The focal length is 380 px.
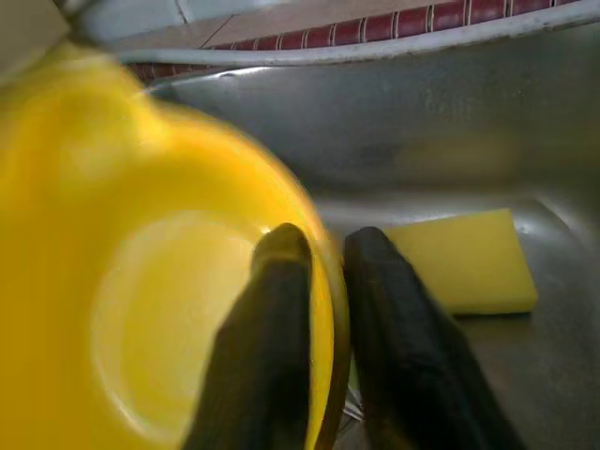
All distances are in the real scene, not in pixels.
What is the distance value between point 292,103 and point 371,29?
0.066 metres

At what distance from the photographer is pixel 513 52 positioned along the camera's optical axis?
179mm

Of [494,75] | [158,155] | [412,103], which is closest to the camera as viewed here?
[158,155]

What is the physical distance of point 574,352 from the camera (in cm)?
21.0

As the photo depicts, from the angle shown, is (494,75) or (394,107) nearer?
(494,75)

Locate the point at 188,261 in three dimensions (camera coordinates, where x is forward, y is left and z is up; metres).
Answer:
(0.140, 0.041, -0.015)

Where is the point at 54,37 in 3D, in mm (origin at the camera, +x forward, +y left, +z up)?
(355, 229, 172)

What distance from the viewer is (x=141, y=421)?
0.137m

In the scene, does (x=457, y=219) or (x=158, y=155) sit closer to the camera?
(x=158, y=155)

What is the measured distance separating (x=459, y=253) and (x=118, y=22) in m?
0.354

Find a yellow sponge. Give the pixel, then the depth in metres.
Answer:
(470, 262), 0.239 metres

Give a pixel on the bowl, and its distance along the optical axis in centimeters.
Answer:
(142, 280), 14.4 centimeters

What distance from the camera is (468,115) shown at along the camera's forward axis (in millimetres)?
213

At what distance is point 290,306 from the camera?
0.207ft

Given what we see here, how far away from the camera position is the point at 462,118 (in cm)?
21.6

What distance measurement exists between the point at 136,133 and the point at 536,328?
0.788 feet

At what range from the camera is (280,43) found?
23.5 cm

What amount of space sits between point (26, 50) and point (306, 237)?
1.221 feet

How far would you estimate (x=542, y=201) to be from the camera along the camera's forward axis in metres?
0.238
